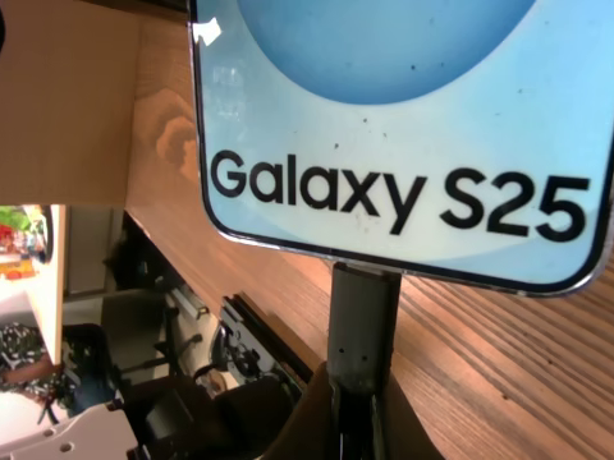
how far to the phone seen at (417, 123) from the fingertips The fingertips are 6.3 centimeters from the phone seen at (417, 123).
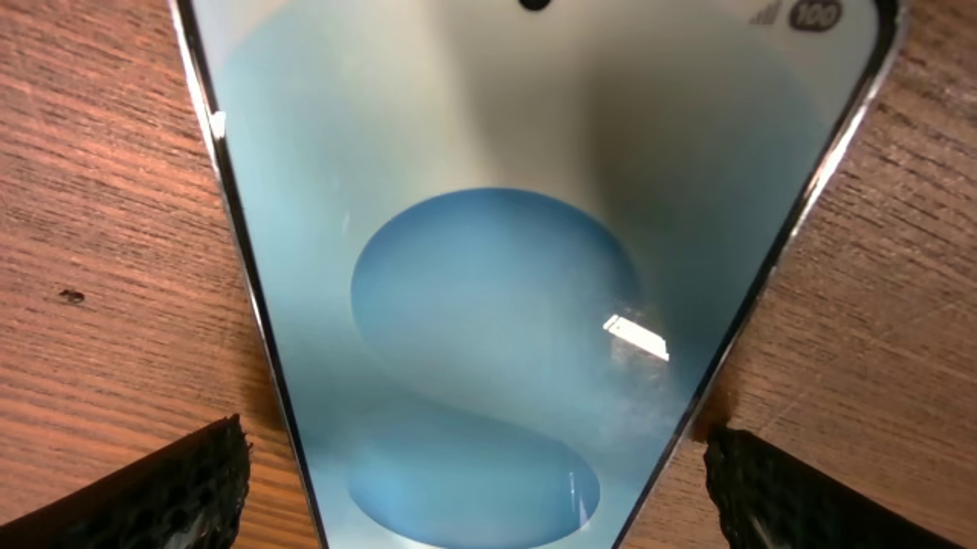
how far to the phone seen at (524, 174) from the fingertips The fingertips are 5.6 centimeters from the phone seen at (524, 174).
